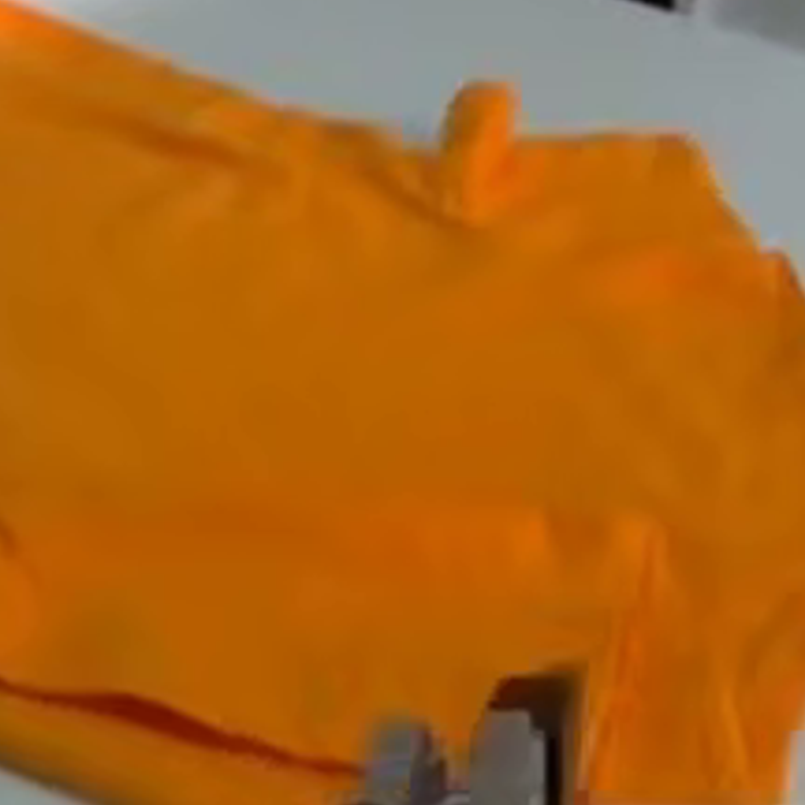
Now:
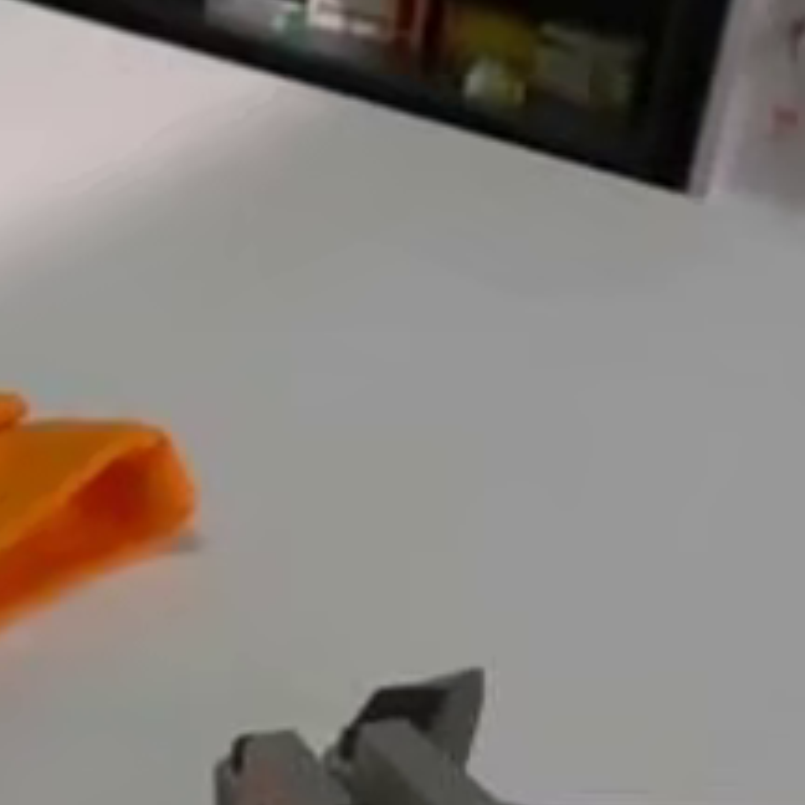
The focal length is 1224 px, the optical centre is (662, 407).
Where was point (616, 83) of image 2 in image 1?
out of view
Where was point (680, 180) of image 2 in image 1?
out of view
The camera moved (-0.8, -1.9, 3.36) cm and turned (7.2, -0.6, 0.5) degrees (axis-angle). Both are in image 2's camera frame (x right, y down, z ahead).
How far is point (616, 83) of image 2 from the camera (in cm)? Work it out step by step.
Match in image 1: out of view, so can't triangulate
Depth by eye ≈ 187.0 cm
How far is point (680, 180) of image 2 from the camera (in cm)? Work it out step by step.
Match in image 1: out of view, so can't triangulate
Depth by eye ≈ 177.6 cm
